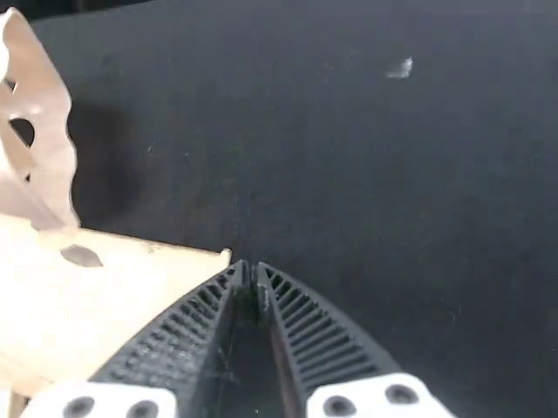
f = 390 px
[INFO] distance from camera to pixel column 443, row 328: 20 cm.
[INFO] farther from camera (pixel column 221, row 32 vs pixel column 404, row 263): Pixel column 221, row 32.
[INFO] camera depth of pixel column 393, row 186: 24 cm.
[INFO] pixel column 413, row 262 ↔ pixel column 393, row 186 distance: 5 cm.
